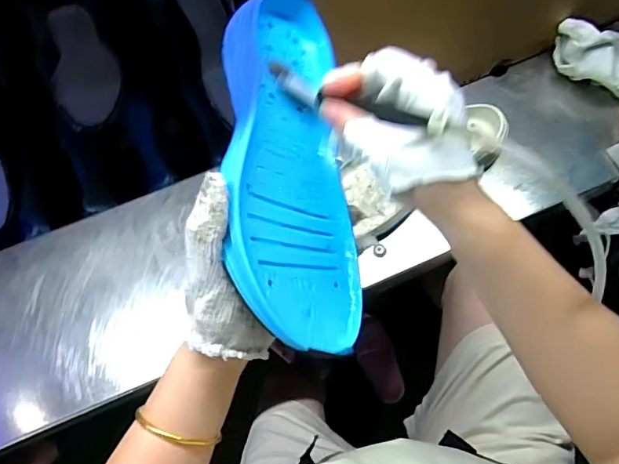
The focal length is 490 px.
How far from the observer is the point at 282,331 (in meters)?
0.295

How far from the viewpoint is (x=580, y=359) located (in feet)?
0.949

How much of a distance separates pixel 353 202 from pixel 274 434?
33.4 cm

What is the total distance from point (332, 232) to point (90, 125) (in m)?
0.435

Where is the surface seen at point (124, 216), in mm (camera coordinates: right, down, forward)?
(-238, -17, 650)

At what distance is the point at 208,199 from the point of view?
0.981 ft

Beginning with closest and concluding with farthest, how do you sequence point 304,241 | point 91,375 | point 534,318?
point 534,318 < point 304,241 < point 91,375

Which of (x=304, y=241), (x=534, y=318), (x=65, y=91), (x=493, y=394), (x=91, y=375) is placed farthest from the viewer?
(x=65, y=91)

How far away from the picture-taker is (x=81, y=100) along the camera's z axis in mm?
660

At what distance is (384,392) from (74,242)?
844mm

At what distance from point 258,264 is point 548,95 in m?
0.593

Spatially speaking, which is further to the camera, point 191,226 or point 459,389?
point 459,389

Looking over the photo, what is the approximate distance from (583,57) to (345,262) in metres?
0.505

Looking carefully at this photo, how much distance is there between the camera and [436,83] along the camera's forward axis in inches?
12.08

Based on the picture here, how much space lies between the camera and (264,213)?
33.1 cm

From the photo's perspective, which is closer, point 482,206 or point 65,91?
point 482,206

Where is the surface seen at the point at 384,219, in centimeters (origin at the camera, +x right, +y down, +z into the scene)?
(9.3, -1.4, 59.7)

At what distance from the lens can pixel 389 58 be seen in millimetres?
316

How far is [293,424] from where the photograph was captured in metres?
0.676

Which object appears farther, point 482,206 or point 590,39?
point 590,39

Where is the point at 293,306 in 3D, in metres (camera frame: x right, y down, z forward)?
(-0.010, 0.049, 0.314)

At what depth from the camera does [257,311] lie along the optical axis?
0.298 metres

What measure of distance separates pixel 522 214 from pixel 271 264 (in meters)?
0.411
